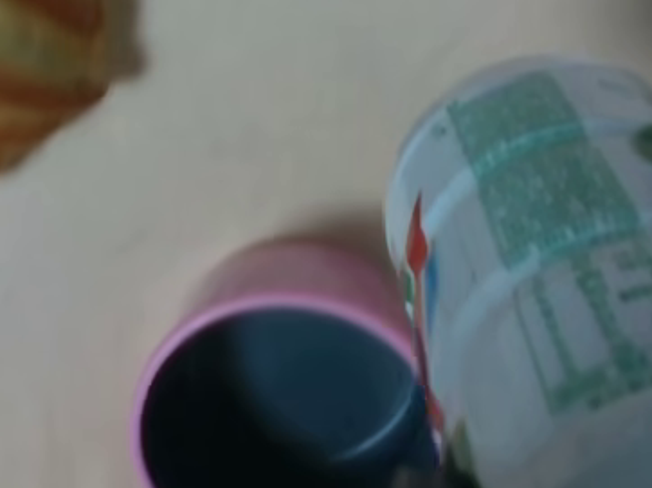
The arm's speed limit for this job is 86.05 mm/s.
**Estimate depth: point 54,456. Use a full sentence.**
Point 54,456 sits 34.9 cm from the camera.

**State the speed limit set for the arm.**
86.05 mm/s

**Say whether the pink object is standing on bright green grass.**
no

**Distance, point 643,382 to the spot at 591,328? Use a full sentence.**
The distance separating point 643,382 and the spot at 591,328 is roughly 1.0 cm.

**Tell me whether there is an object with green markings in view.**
Yes, the pale object on the right has green markings.

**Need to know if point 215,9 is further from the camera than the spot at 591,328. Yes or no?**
yes

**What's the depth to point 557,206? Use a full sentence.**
In this image, the depth of point 557,206 is roughly 13.2 cm.

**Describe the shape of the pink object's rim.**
round

